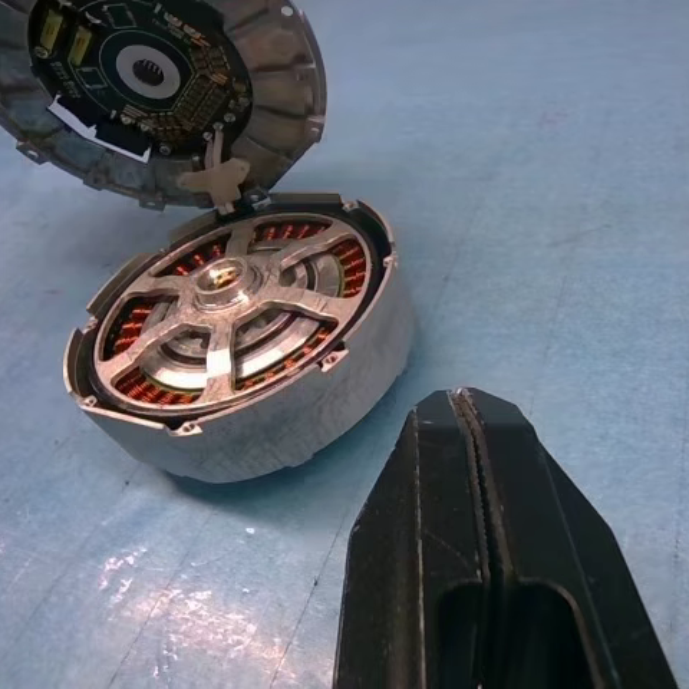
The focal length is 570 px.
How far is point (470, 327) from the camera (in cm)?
17.3
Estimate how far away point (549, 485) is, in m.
0.071
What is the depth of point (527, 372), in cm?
15.6
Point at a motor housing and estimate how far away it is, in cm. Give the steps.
Pixel: (317, 409)
Edge pixels: (75, 401), (407, 290)
Size in pixels = √((407 − 75)² + (401 − 290)²) = 350 px
Physical size ≈ 8.8 cm
Depth = focal length × physical size / size in pixels = 570 × 8.8 / 350 = 14.3 cm
